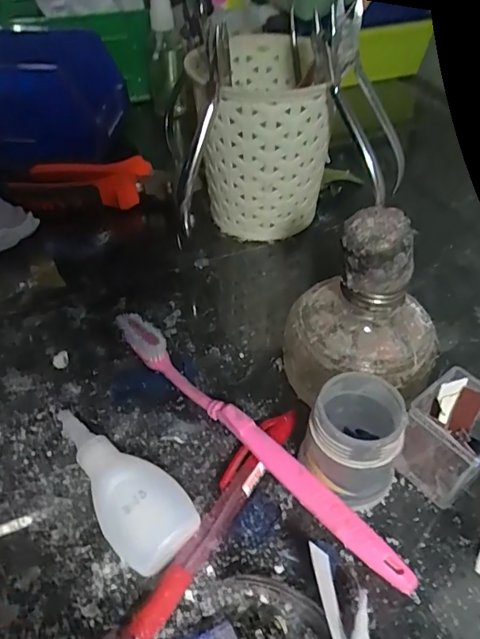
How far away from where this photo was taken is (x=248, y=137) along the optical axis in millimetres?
313

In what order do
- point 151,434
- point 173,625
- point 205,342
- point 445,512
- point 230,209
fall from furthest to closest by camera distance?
point 230,209 > point 205,342 > point 151,434 > point 445,512 > point 173,625

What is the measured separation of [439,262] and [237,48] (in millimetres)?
208

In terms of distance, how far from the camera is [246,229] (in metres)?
0.366

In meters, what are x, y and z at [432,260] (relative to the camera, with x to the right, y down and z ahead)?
(0.136, -0.042, 0.357)

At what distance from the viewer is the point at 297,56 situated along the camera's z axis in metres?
0.352

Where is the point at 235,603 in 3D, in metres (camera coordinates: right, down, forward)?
(-0.002, 0.114, 0.204)

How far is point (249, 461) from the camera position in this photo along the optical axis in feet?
0.777

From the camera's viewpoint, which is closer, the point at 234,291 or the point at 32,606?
the point at 32,606

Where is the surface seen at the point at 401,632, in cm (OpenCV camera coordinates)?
(6.3, 12.2, 19.7)

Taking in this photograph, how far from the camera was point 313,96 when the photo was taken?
29.8cm

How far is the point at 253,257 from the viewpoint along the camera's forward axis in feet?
1.226

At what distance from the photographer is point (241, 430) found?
23.9 cm

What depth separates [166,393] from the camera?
0.274m

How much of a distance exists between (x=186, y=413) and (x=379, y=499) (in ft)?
0.343

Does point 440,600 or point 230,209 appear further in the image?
point 230,209

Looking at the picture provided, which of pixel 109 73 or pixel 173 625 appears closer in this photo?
pixel 173 625

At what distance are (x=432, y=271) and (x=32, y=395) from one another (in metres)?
0.266

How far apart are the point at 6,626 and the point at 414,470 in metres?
0.187

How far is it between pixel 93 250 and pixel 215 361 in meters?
0.147

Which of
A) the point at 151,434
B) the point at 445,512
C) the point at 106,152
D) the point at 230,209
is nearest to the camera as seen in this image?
the point at 445,512

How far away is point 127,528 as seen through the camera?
21.1cm
